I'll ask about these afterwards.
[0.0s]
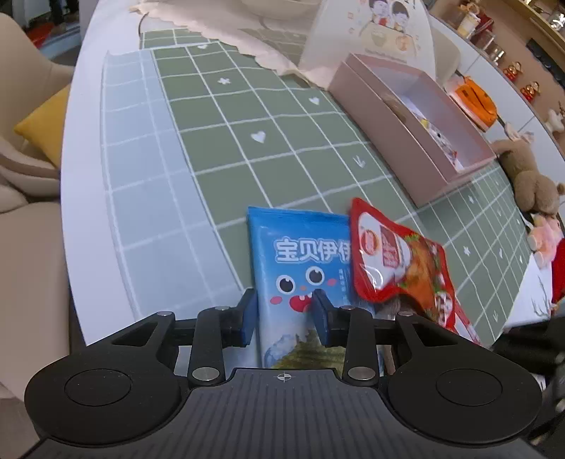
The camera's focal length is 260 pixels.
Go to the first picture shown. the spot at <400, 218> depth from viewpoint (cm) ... 24.8
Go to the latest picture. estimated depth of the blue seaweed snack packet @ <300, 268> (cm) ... 17.4
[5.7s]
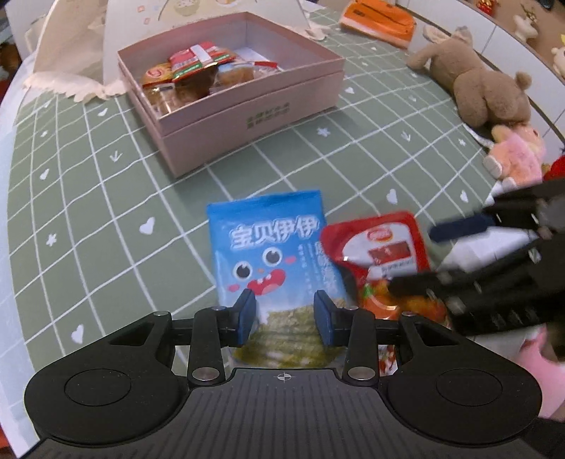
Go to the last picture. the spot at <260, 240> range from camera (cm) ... 18.3
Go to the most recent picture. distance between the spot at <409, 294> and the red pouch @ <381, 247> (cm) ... 4.5
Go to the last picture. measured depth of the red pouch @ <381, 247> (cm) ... 17.7
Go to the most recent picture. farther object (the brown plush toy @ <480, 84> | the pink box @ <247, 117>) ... brown plush toy
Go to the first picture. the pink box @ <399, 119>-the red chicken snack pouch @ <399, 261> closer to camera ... red chicken snack pouch
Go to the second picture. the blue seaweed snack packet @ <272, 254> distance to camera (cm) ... 17.8
